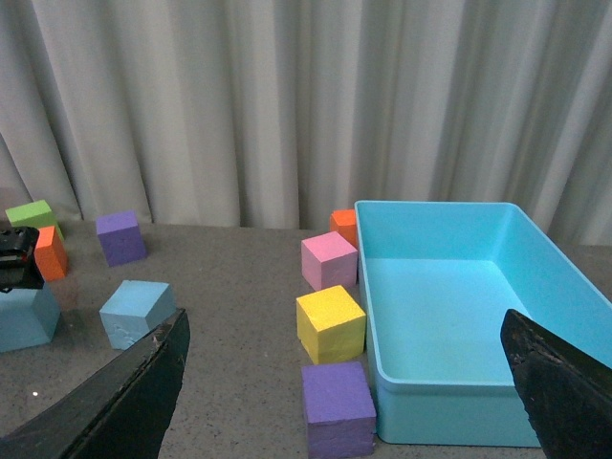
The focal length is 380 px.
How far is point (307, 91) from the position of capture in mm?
640

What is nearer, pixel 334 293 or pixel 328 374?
pixel 328 374

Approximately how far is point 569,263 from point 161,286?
0.483 metres

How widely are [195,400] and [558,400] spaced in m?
0.389

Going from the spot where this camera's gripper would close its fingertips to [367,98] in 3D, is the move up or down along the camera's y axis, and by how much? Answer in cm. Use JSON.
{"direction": "up", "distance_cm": 24.5}

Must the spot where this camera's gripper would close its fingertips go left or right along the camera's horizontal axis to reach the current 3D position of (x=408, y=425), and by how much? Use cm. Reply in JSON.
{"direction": "right", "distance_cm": 8.3}

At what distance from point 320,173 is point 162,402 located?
2.122ft

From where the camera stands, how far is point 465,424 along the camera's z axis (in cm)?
33.2

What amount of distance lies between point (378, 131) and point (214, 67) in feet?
0.968

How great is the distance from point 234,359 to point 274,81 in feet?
1.340

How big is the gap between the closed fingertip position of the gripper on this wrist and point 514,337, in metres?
0.045

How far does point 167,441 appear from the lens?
362 mm

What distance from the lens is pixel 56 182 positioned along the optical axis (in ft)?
2.285

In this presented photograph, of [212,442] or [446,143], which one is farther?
[446,143]

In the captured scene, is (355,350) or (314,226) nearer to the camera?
(355,350)

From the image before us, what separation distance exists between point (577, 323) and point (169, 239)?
24.33 inches

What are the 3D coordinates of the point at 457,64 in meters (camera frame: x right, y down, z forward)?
(0.227, -0.256, 0.569)

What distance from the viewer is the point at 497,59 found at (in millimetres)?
601

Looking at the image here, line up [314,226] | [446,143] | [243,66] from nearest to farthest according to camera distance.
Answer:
[243,66]
[446,143]
[314,226]

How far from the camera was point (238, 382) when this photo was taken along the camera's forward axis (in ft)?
1.374

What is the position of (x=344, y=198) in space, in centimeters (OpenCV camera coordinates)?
(7.0, -6.6, 70.2)

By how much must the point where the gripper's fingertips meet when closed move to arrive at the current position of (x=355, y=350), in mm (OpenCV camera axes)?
(49, 113, 345)

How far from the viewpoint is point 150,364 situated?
0.256 feet

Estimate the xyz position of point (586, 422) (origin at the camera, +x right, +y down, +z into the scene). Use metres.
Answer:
(0.054, 0.037, 0.073)

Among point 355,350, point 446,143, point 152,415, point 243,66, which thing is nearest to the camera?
point 152,415

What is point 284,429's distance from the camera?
0.371 metres

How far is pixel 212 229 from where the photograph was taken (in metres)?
0.718
